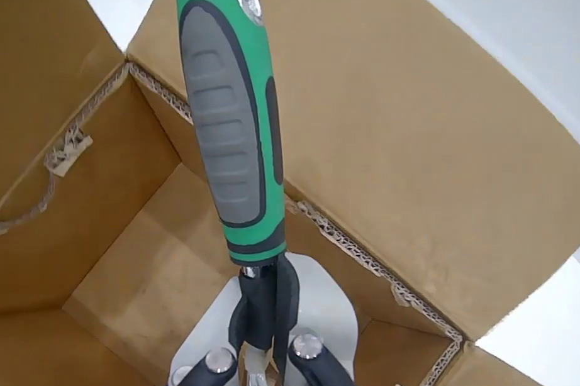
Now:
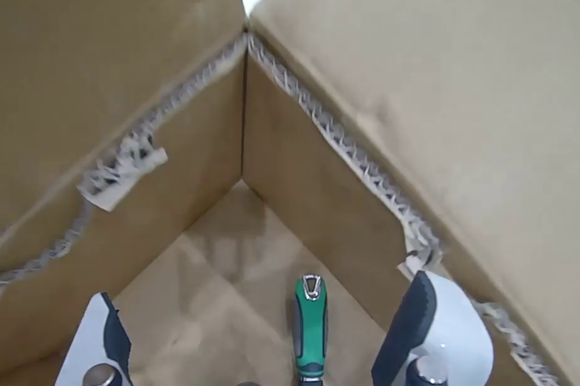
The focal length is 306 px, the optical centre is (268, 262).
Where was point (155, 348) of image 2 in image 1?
[131, 295]
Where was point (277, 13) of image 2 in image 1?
[139, 48]
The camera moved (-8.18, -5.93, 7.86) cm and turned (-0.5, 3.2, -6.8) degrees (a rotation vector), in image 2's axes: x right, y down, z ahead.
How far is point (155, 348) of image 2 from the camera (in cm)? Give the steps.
In image 1: (131, 295)
Lens distortion: small
With the camera's turn undone = (131, 295) rotated by (0.5, -3.2, 6.8) degrees = (107, 275)
Parallax in y = 275 − 348 = -73 px
Pixels from centre = 275 − 262 = 13 px
Depth = (focal length × move down − pixels from centre × move ahead) ÷ parallax = (306 × (-5.93) − 13 × 7.86) ÷ (-73) = (-1814.58 − 102.18) ÷ (-73) = -1916.76 ÷ (-73) = 26.3 cm
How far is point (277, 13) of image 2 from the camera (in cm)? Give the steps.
In image 1: (139, 48)
Lens distortion: too large to triangulate
Estimated depth ≈ 11.3 cm
